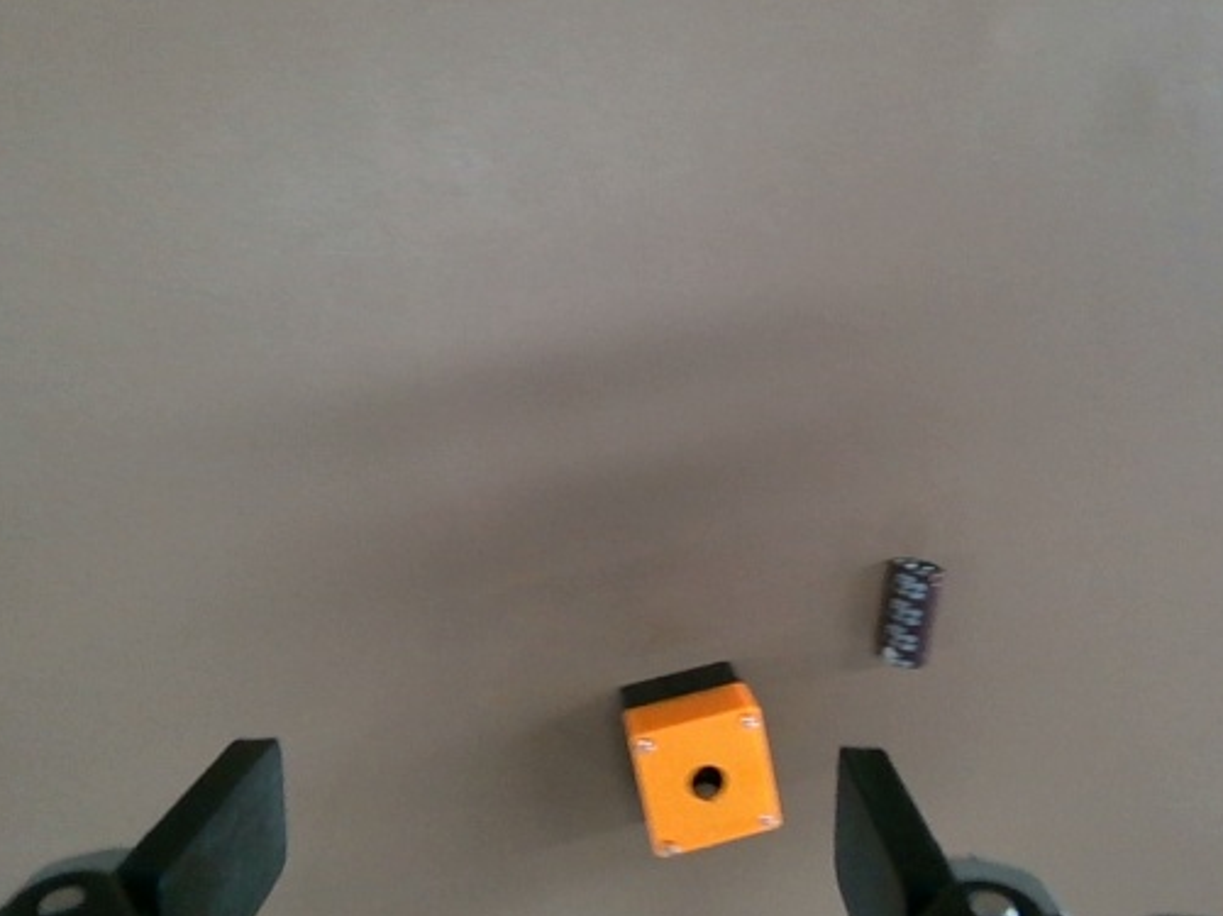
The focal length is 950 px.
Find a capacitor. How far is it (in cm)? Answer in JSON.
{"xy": [909, 599], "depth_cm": 56.3}
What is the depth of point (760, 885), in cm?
61.4
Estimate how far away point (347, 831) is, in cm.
57.3
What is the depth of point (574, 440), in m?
0.54
